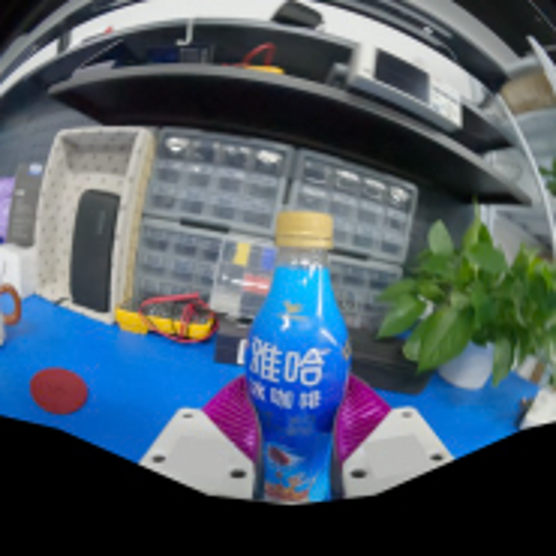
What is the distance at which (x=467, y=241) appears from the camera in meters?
0.373

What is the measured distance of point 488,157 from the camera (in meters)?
0.631

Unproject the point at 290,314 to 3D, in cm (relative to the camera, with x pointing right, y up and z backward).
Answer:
(0.5, -1.4, -10.4)

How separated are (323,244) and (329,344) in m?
0.041

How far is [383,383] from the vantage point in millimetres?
374

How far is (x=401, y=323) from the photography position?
0.364 m

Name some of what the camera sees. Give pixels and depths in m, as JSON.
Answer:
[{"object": "upright capped blue bottle", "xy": [299, 368], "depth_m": 0.100}]

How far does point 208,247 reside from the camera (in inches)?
19.54

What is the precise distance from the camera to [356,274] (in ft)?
1.758

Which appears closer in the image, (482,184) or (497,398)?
(497,398)

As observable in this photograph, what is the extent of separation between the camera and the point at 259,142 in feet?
1.499

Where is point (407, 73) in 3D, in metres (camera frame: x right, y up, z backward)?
(0.202, 0.325, -0.281)

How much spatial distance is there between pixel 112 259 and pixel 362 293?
1.638 feet

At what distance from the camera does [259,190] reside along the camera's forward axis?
0.480 metres

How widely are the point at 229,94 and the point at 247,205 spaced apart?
21.7 cm

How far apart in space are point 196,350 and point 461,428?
447 millimetres

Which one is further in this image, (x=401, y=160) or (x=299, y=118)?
(x=401, y=160)
